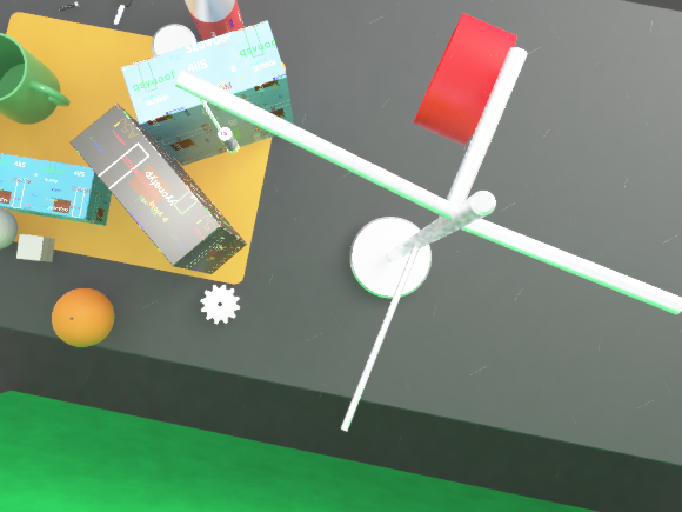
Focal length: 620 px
I'm wondering how far the gear at (216, 308) is from the box at (221, 65).
That's roughly 32.6 cm.
How far into the scene is the box at (221, 65), counting from the camera?
The depth is 64.3 cm.
By how much does the camera's distance to the point at (31, 509) exceed its distance to the point at (44, 87)?
12.0 cm more distance.
At what distance from the camera does the gear at (216, 308) appear?
Maybe 82.1 cm.
Which is nearer in depth, the point at (499, 60) or the point at (477, 383)?
The nearer one is the point at (499, 60).
From the camera, how far is the point at (379, 46)?
I'd estimate 86.3 cm.
